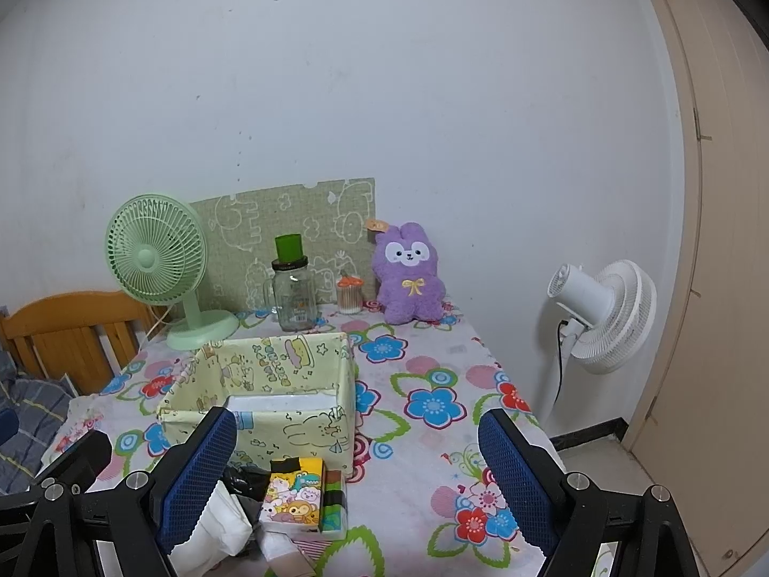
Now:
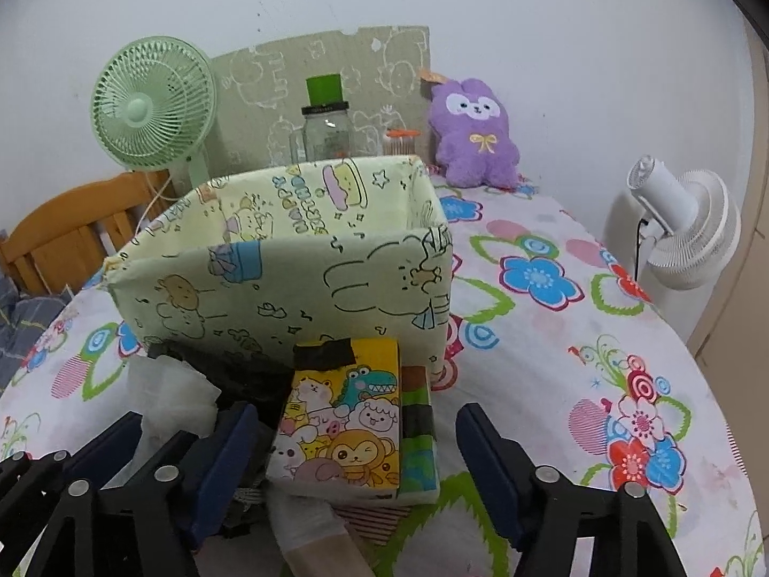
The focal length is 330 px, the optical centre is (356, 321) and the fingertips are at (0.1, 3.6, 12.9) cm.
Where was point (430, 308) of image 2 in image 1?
[337, 443]
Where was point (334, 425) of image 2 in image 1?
[289, 498]
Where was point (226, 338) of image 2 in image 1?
[233, 455]
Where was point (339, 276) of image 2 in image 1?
[290, 430]
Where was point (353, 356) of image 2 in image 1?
[299, 466]
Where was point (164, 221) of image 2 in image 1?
[185, 375]
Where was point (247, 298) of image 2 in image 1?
[245, 436]
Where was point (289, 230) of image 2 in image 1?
[264, 379]
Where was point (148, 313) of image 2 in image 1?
[186, 438]
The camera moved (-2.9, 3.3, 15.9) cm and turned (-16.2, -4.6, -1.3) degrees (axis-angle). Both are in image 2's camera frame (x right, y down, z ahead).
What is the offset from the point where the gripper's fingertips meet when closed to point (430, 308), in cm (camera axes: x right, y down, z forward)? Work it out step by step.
Same point in image 1: (337, 443)
Lens distortion: small
Without the rotation = (337, 443) rotated by (16.2, 4.6, 1.3) degrees = (362, 344)
Disparity in x = 362 - 430 = -68 px
Pixels from centre = 362 - 356 = 6 px
Depth = (focal length · move right - pixels from centre · move ahead) / disparity = (330 · (-2.9) - 6 · 15.9) / (-68) = (-957 - 95.4) / (-68) = -1052.4 / (-68) = 15.5 cm
Right of the camera = (x - centre x) · depth / focal length = (430 - 356) · 15.5 / 330 = 3.5 cm
Down from the camera = (y - centre y) · depth / focal length = (308 - 321) · 15.5 / 330 = -0.6 cm
Offset = (right, down, depth) - fingertips = (3.5, -0.6, 15.5) - (0.1, 3.6, 12.9) = (3.4, -4.2, 2.6) cm
Would the fingertips close on that exact spot? no
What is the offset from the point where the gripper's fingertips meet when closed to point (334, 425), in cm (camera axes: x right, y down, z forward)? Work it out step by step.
Same point in image 1: (289, 498)
Lens distortion: too large to triangulate
Depth by eye ≈ 12.6 cm
Right of the camera = (x - centre x) · depth / focal length = (334 - 356) · 12.6 / 330 = -0.8 cm
Down from the camera = (y - centre y) · depth / focal length = (425 - 321) · 12.6 / 330 = 4.0 cm
Offset = (right, down, depth) - fingertips = (-0.8, 4.0, 12.6) - (0.1, 3.6, 12.9) = (-0.9, 0.4, -0.3) cm
Would the fingertips close on that exact spot? yes
